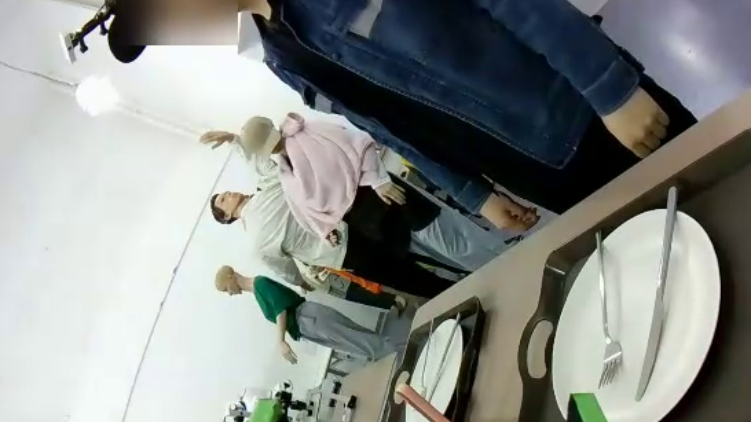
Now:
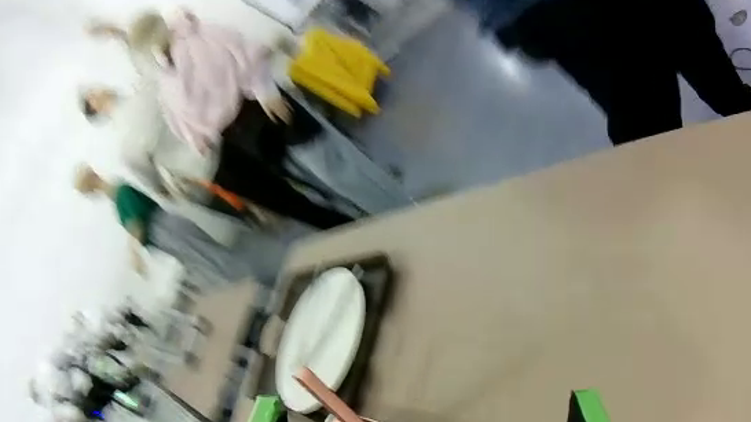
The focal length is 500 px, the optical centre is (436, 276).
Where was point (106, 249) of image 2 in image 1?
[258, 345]
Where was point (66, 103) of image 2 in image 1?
[202, 216]
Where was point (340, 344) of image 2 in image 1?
[449, 379]
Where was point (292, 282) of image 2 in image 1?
[412, 339]
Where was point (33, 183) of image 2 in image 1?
[180, 290]
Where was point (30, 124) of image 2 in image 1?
[170, 237]
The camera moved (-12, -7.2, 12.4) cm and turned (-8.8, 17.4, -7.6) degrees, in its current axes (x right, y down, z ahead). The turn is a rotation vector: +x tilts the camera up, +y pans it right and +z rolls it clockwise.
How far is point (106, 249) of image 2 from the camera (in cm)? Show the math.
Match in image 1: (258, 345)
Lens distortion: too large to triangulate
Depth ≈ 348.7 cm
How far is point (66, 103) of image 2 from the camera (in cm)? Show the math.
Match in image 1: (202, 216)
Lens distortion: too large to triangulate
Depth ≈ 316.9 cm
